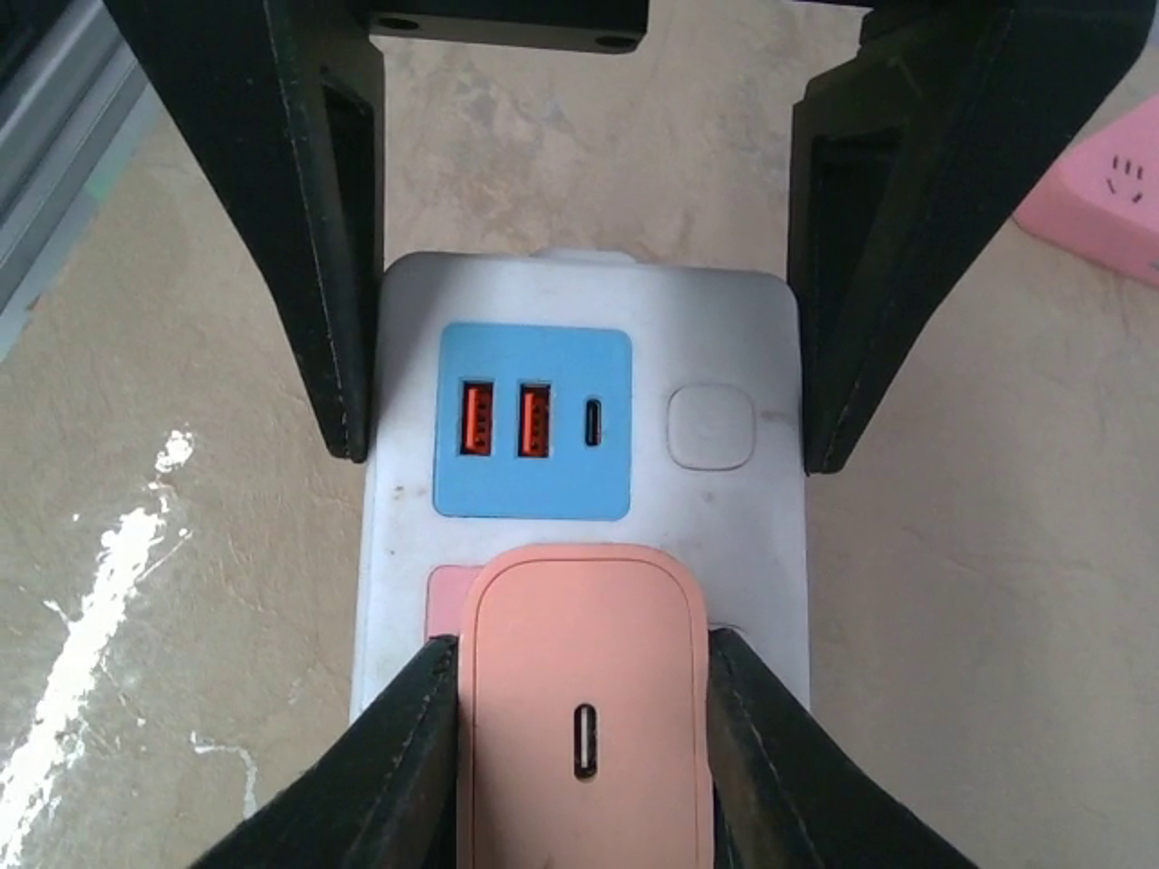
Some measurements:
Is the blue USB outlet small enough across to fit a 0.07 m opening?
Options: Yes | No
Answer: Yes
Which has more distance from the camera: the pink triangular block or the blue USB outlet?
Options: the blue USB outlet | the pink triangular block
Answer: the pink triangular block
